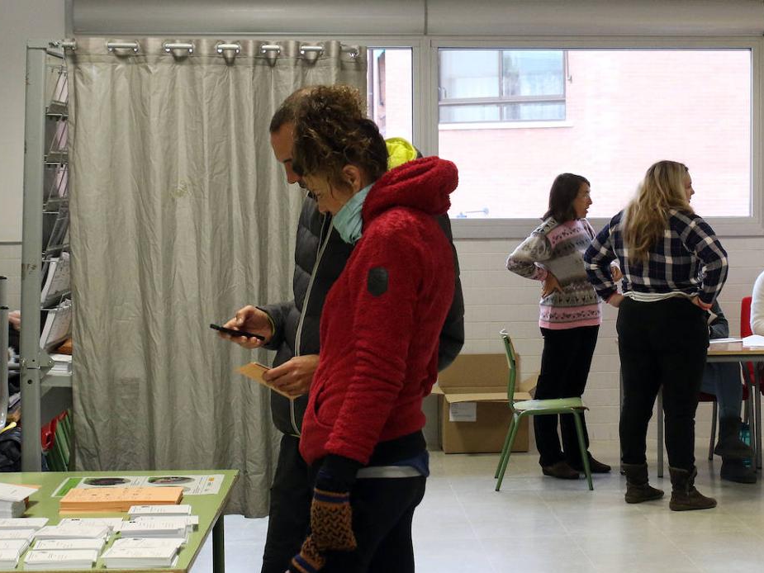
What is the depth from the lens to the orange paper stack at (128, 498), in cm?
258.4
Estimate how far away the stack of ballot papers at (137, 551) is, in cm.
213.5
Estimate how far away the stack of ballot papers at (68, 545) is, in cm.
220.3
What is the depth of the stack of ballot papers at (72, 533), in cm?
228.5
